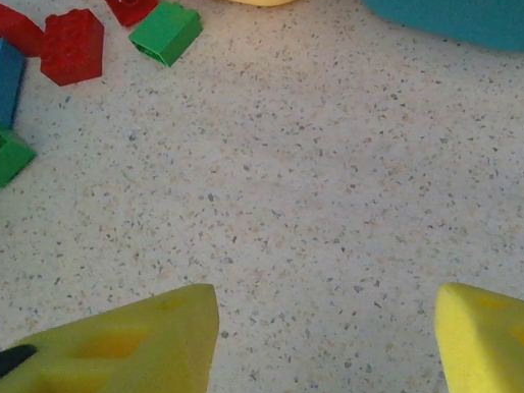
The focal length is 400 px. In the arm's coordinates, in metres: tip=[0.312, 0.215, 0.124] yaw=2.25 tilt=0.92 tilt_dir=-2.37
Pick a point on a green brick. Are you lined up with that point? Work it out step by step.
Green brick: pixel (10, 152)
Going straight down, the gripper lands at: (352, 328)
Error right in the picture: about -0.204 m
Error up in the picture: about 0.101 m
Picture right, in the arm's axes = (cos(yaw), sin(yaw)) = (cos(2.25), sin(2.25)) = (-0.628, 0.778)
Picture up, in the arm's axes = (-sin(yaw), cos(yaw)) = (-0.778, -0.628)
Move = error right * picture right + error up * picture up = -0.204 * (-0.628, 0.778) + 0.101 * (-0.778, -0.628) = (0.050, -0.222) m
New position = tip + move = (0.312, 0.215) + (0.050, -0.222) = (0.362, -0.007) m
Distance to move = sqrt(0.050^2 + (-0.222)^2) = 0.228 m
Lined up (within 0.02 m)? 0.228 >= 0.02, so no
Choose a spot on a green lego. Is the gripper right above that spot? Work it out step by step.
Green lego: pixel (167, 32)
Going straight down, the gripper lands at: (352, 328)
Error right in the picture: about -0.116 m
Error up in the picture: about 0.183 m
Picture right, in the arm's axes = (cos(yaw), sin(yaw)) = (cos(2.25), sin(2.25)) = (-0.628, 0.778)
Picture up, in the arm's axes = (-sin(yaw), cos(yaw)) = (-0.778, -0.628)
Move = error right * picture right + error up * picture up = -0.116 * (-0.628, 0.778) + 0.183 * (-0.778, -0.628) = (-0.070, -0.205) m
New position = tip + move = (0.312, 0.215) + (-0.070, -0.205) = (0.242, 0.010) m
Distance to move = sqrt((-0.070)^2 + (-0.205)^2) = 0.217 m
Lined up (within 0.02 m)? 0.217 >= 0.02, so no
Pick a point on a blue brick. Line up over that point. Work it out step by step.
Blue brick: pixel (8, 62)
Going straight down, the gripper lands at: (352, 328)
Error right in the picture: about -0.231 m
Error up in the picture: about 0.171 m
Picture right, in the arm's axes = (cos(yaw), sin(yaw)) = (cos(2.25), sin(2.25)) = (-0.628, 0.778)
Picture up, in the arm's axes = (-sin(yaw), cos(yaw)) = (-0.778, -0.628)
Move = error right * picture right + error up * picture up = -0.231 * (-0.628, 0.778) + 0.171 * (-0.778, -0.628) = (0.012, -0.287) m
New position = tip + move = (0.312, 0.215) + (0.012, -0.287) = (0.324, -0.072) m
Distance to move = sqrt(0.012^2 + (-0.287)^2) = 0.287 m
Lined up before moving (within 0.02 m)? 0.287 >= 0.02, so no
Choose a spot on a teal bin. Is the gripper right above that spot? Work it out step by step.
Teal bin: pixel (520, 8)
Going straight down, the gripper lands at: (352, 328)
Error right in the picture: about 0.094 m
Error up in the picture: about 0.145 m
Picture right, in the arm's axes = (cos(yaw), sin(yaw)) = (cos(2.25), sin(2.25)) = (-0.628, 0.778)
Picture up, in the arm's axes = (-sin(yaw), cos(yaw)) = (-0.778, -0.628)
Move = error right * picture right + error up * picture up = 0.094 * (-0.628, 0.778) + 0.145 * (-0.778, -0.628) = (-0.172, -0.018) m
New position = tip + move = (0.312, 0.215) + (-0.172, -0.018) = (0.140, 0.197) m
Distance to move = sqrt((-0.172)^2 + (-0.018)^2) = 0.173 m
Lined up (within 0.02 m)? 0.173 >= 0.02, so no
